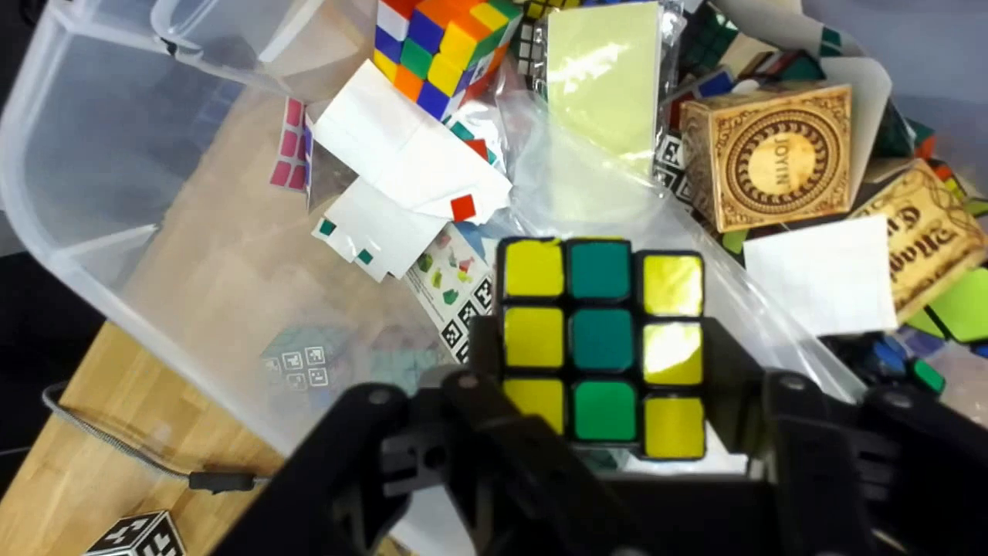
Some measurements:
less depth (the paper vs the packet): paper
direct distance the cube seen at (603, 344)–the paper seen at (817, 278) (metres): 0.176
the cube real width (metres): 0.051
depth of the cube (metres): 0.142
